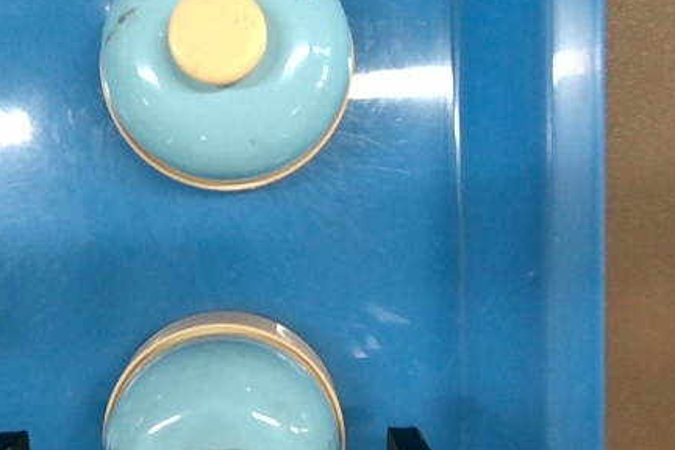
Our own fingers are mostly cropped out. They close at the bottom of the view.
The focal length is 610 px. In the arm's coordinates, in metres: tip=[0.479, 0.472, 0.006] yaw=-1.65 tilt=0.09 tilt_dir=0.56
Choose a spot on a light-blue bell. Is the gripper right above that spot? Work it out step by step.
Light-blue bell: pixel (222, 446)
Spot straight below the gripper: (209, 439)
Offset right in the picture: about 0.006 m
Offset up in the picture: about 0.012 m
Picture right, in the arm's axes = (cos(yaw), sin(yaw)) = (cos(-1.65), sin(-1.65)) = (-0.079, -0.997)
Picture up, in the arm's axes = (-sin(yaw), cos(yaw)) = (0.997, -0.079)
Move = offset right * picture right + offset up * picture up = 0.006 * (-0.079, -0.997) + 0.012 * (0.997, -0.079) = (0.011, -0.007) m
Target = tip + move = (0.479, 0.472) + (0.011, -0.007) = (0.490, 0.465) m
Distance to move = sqrt(0.011^2 + (-0.007)^2) = 0.013 m
Lined up (within 0.02 m)? 0.013 < 0.02, so yes
